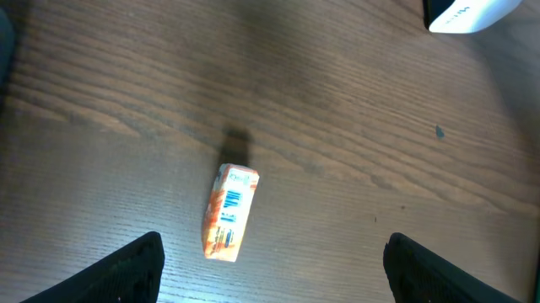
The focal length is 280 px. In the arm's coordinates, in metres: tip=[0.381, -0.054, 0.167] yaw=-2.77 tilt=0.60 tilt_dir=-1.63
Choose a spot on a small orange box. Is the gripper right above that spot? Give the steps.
Small orange box: at (237, 179)
Spot straight below the gripper: (227, 206)
Gap right in the image: about 0.007 m
Gap up in the image: about 0.022 m
Image right, in the arm's axes = (cos(yaw), sin(yaw)) = (cos(-2.77), sin(-2.77)) = (-0.932, -0.363)
Image up, in the arm's axes = (-sin(yaw), cos(yaw)) = (0.363, -0.932)
Move = gap right * image right + gap up * image up = 0.007 * (-0.932, -0.363) + 0.022 * (0.363, -0.932) = (0.001, -0.023) m
Target = tip + move = (0.381, -0.054) + (0.001, -0.023) = (0.382, -0.077) m
Distance to move = sqrt(0.001^2 + (-0.023)^2) = 0.023 m
Lined up (within 0.02 m)? 0.023 >= 0.02, so no
